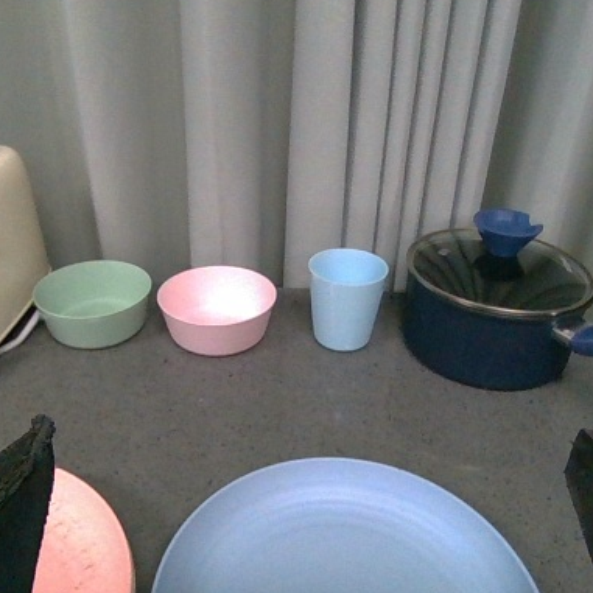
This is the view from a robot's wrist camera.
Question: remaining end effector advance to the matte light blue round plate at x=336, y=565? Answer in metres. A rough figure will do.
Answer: 0.18

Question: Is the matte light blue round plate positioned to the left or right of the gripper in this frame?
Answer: right

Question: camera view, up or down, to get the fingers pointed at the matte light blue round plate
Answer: down

